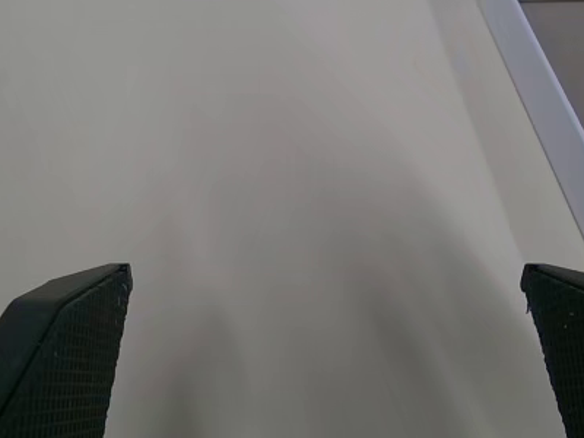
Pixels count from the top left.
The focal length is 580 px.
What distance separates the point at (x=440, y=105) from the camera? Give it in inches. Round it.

8

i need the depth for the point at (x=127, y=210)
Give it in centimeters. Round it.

18

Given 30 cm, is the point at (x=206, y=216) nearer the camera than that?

yes

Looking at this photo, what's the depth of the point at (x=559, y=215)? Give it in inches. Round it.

7

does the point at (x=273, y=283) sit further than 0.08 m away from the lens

yes

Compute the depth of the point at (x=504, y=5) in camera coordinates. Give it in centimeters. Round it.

23

